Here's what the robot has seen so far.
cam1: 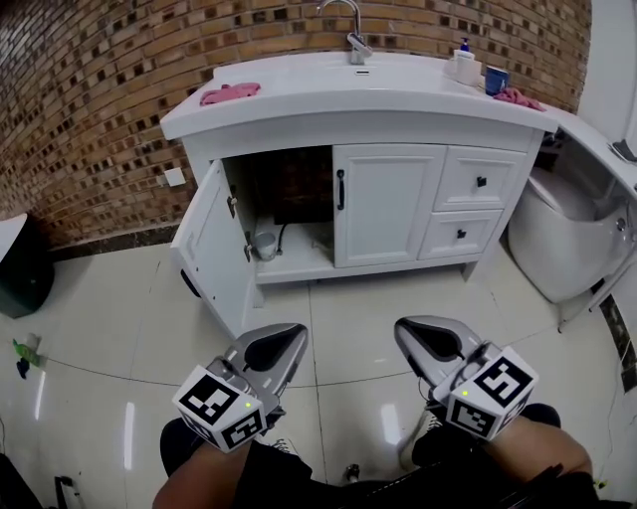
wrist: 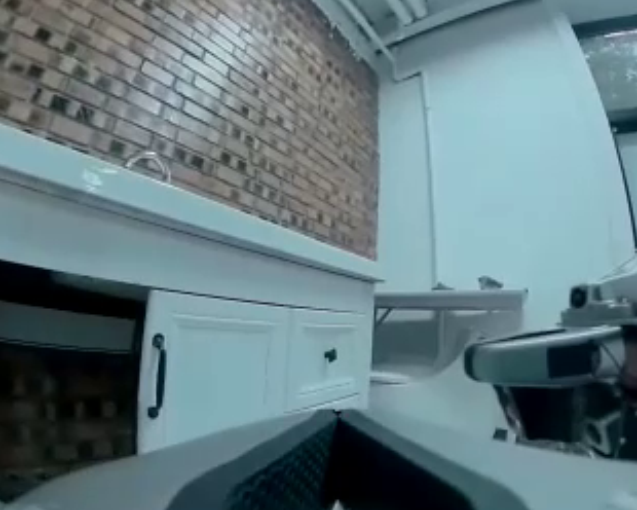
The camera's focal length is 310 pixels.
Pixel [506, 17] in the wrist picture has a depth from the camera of 185.3 centimeters.
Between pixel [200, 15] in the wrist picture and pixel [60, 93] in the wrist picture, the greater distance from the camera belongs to pixel [200, 15] in the wrist picture.
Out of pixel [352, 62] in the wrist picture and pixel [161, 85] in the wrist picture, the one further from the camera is pixel [352, 62] in the wrist picture.
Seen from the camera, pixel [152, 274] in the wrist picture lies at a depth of 43.9 centimeters.
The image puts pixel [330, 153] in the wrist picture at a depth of 166.3 centimeters.
